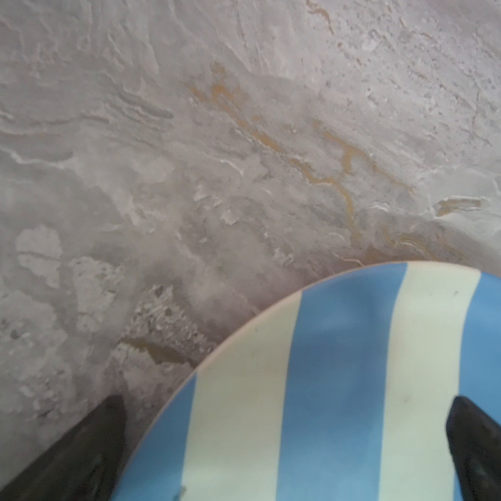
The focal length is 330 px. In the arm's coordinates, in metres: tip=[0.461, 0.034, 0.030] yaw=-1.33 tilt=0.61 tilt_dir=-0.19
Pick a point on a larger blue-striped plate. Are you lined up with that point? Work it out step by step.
Larger blue-striped plate: at (297, 436)
Spot straight below the gripper: (275, 405)
Error right in the image ≈ 0.007 m
Error up in the image ≈ -0.010 m
Image right, in the arm's axes = (cos(yaw), sin(yaw)) = (cos(-1.33), sin(-1.33)) = (0.238, -0.971)
Image up, in the arm's axes = (-sin(yaw), cos(yaw)) = (0.971, 0.238)
Move = error right × image right + error up × image up = 0.007 × (0.238, -0.971) + (-0.010) × (0.971, 0.238) = (-0.008, -0.009) m
New position = tip + move = (0.461, 0.034) + (-0.008, -0.009) = (0.453, 0.025) m
Distance to move = √((-0.008)² + (-0.009)²) = 0.012 m
Lined up (within 0.02 m)? 0.012 < 0.02, so yes
